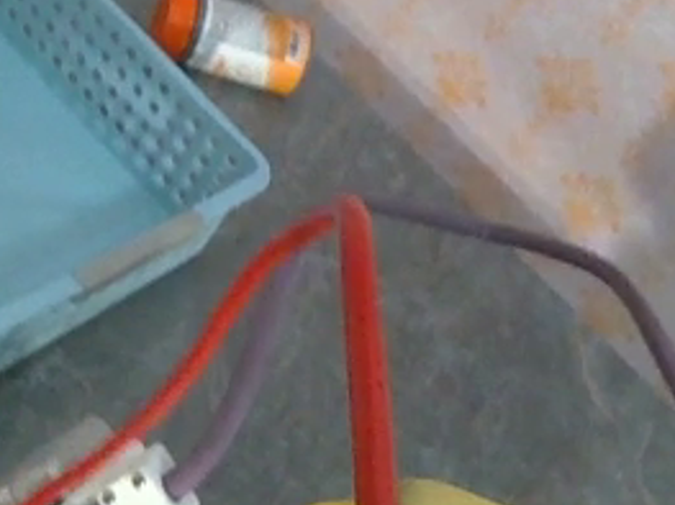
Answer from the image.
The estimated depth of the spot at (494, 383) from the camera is 0.658 metres.
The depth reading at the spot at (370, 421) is 0.089 metres.
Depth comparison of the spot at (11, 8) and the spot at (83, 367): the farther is the spot at (11, 8).
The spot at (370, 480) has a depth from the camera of 0.085 metres.
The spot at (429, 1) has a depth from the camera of 0.790 metres.
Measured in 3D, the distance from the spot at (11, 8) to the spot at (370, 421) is 0.600 metres.
